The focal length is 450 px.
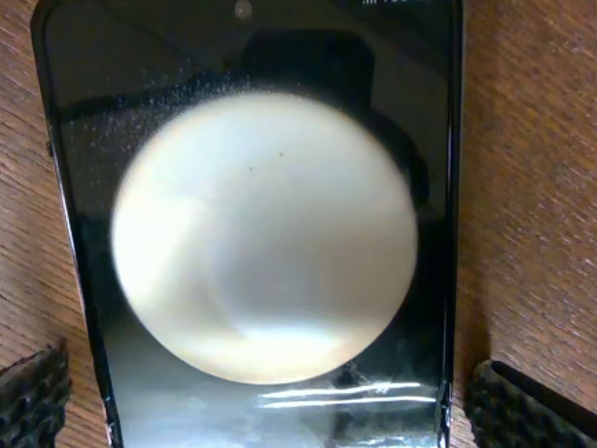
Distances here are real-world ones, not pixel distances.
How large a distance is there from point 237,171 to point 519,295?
6.6cm

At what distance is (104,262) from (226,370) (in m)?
0.030

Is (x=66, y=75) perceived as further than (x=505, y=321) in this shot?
No

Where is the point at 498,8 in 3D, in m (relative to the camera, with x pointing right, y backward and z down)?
(0.037, -0.084, -0.040)

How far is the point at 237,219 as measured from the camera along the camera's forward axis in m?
0.075

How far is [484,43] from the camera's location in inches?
3.35

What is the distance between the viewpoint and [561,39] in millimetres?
85

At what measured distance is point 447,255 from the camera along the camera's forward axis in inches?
3.36

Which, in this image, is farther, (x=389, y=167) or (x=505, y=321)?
(x=505, y=321)

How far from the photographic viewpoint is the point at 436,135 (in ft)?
0.258

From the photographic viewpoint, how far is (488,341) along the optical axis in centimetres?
10.0

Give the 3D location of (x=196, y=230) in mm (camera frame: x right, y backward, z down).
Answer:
(-17, -76, 1)

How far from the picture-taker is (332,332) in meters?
0.082

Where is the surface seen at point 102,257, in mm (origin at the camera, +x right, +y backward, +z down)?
(-36, -80, 6)

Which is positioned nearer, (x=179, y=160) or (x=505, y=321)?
(x=179, y=160)

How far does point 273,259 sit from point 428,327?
0.034 m

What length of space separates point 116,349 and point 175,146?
1.64 inches

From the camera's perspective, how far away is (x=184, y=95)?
7.4 centimetres

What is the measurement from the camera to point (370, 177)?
0.076 m

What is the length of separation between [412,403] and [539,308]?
0.035 metres

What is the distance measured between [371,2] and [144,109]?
42mm
